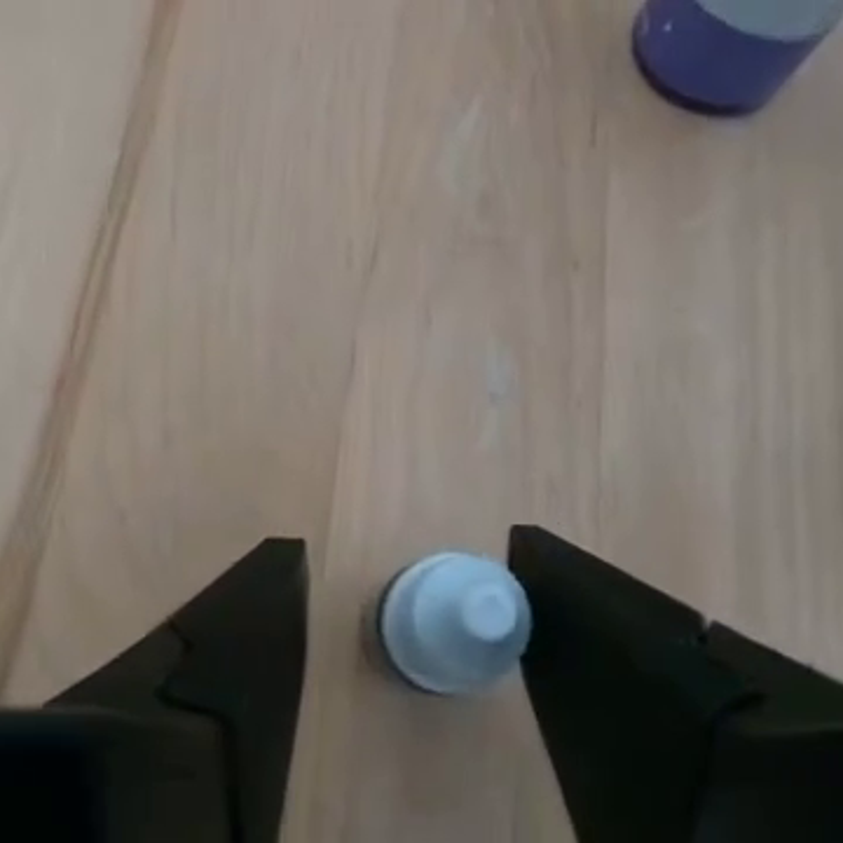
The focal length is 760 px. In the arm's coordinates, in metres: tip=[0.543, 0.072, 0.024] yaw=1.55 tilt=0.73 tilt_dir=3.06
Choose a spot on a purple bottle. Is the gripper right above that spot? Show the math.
Purple bottle: pixel (734, 48)
Going straight down, the gripper lands at: (408, 553)
Offset right in the image ≈ 0.069 m
Offset up in the image ≈ 0.100 m
Image right, in the arm's axes = (cos(yaw), sin(yaw)) = (cos(1.55), sin(1.55)) = (0.021, 1.000)
Image up, in the arm's axes = (-sin(yaw), cos(yaw)) = (-1.000, 0.021)
Move = offset right × image right + offset up × image up = 0.069 × (0.021, 1.000) + 0.100 × (-1.000, 0.021) = (-0.099, 0.071) m
Goal = tip + move = (0.543, 0.072) + (-0.099, 0.071) = (0.444, 0.143) m
Length of the move = √((-0.099)² + 0.071²) = 0.122 m
Lined up (within 0.02 m)? 0.122 ≥ 0.02, so no
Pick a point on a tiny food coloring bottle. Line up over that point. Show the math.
Tiny food coloring bottle: pixel (455, 621)
Going straight down, the gripper lands at: (408, 553)
Offset right in the image ≈ 0.004 m
Offset up in the image ≈ -0.011 m
Image right, in the arm's axes = (cos(yaw), sin(yaw)) = (cos(1.55), sin(1.55)) = (0.021, 1.000)
Image up, in the arm's axes = (-sin(yaw), cos(yaw)) = (-1.000, 0.021)
Move = offset right × image right + offset up × image up = 0.004 × (0.021, 1.000) + (-0.011) × (-1.000, 0.021) = (0.011, 0.004) m
Goal = tip + move = (0.543, 0.072) + (0.011, 0.004) = (0.554, 0.076) m
Length of the move = √(0.011² + 0.004²) = 0.012 m
Lined up already (within 0.02 m)? 0.012 < 0.02, so yes
